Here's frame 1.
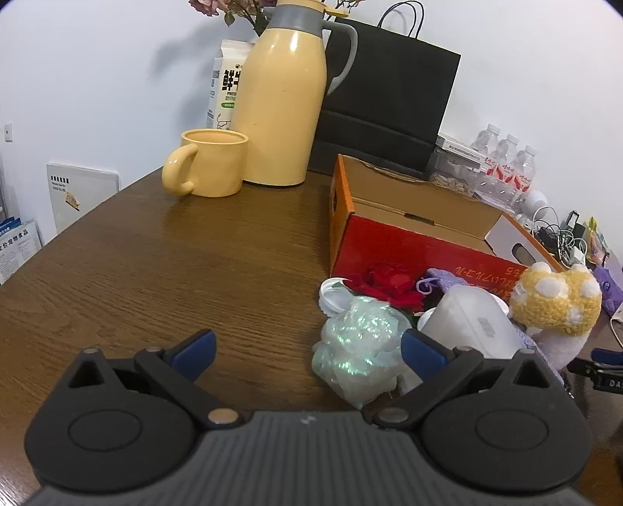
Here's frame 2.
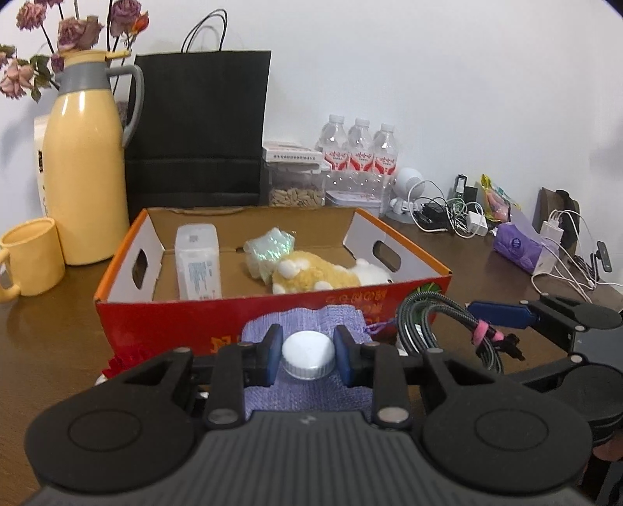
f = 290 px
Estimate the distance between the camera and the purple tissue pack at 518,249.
51.4 cm.

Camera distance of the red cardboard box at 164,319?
19.4 cm.

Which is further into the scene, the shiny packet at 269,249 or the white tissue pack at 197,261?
The shiny packet.

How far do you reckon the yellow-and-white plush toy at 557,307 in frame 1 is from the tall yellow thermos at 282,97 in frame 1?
41.7 cm.

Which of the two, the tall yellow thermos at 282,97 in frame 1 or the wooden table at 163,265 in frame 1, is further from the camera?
The tall yellow thermos.

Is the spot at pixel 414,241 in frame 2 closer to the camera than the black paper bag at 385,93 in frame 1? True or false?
False.

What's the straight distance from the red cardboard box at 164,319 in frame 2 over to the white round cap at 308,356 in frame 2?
12.5 cm.

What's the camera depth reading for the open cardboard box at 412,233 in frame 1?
24.2 cm.

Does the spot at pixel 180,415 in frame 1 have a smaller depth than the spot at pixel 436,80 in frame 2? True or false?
True.

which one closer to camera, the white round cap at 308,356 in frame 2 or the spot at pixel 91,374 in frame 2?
The white round cap at 308,356 in frame 2.

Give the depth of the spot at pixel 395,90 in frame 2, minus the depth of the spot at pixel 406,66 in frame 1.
15.9 cm.

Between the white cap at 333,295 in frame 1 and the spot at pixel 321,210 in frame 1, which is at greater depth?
The spot at pixel 321,210 in frame 1.

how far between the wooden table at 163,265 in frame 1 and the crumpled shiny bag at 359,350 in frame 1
19.2 cm.

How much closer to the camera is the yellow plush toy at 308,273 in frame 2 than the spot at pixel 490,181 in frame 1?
29.9 cm.

